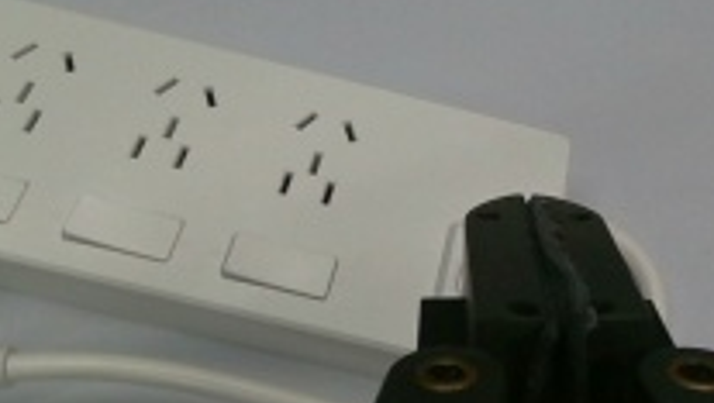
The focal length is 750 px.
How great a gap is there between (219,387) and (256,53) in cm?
13.2

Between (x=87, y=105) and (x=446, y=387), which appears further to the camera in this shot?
(x=87, y=105)

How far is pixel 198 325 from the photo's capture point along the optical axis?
22.0 centimetres

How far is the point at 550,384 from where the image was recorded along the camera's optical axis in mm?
82

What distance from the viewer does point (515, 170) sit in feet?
0.75

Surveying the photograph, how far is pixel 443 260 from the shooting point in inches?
8.43

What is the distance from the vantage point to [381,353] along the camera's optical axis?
0.20 m

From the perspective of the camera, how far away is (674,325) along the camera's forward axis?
228mm

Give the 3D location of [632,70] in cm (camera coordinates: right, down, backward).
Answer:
(10.7, -5.1, -28.3)

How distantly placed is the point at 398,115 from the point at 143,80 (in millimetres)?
78

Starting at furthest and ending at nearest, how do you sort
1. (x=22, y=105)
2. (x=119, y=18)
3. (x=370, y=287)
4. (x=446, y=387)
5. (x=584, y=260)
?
(x=119, y=18) > (x=22, y=105) > (x=370, y=287) > (x=584, y=260) > (x=446, y=387)

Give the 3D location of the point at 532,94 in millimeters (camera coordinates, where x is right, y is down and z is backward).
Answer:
(66, -40, -275)

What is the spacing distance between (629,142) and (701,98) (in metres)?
0.04

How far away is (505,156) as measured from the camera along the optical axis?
232mm

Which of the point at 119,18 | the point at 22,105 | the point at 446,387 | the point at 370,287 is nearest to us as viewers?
the point at 446,387

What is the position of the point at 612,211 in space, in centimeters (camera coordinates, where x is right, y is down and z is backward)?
(8.8, 0.3, -24.9)

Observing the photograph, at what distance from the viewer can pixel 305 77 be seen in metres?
0.25

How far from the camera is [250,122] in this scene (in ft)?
0.78

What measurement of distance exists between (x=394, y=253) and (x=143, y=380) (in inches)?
2.91

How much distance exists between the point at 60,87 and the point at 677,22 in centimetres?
22.9

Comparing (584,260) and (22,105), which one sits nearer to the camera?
(584,260)

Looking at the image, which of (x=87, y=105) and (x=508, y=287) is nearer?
(x=508, y=287)

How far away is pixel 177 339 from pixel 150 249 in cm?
3.0
